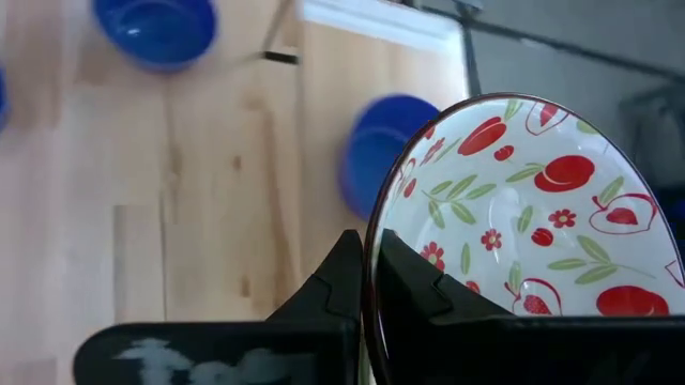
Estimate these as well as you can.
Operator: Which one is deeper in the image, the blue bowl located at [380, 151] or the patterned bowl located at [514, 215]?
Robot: the blue bowl
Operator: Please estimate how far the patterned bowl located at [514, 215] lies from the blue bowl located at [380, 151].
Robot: 18.6 cm
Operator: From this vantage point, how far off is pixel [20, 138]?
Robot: 32.9 cm
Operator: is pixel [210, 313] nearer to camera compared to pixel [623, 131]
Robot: yes
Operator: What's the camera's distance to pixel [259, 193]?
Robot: 42.1 cm
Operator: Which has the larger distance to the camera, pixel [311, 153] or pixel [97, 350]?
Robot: pixel [311, 153]
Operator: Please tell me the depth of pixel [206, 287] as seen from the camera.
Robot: 37.9 cm
